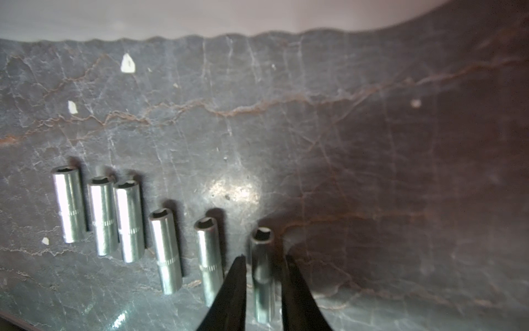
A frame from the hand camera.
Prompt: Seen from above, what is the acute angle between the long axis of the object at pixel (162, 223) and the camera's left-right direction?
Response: 84°

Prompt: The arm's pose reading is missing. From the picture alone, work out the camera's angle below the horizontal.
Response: 69°

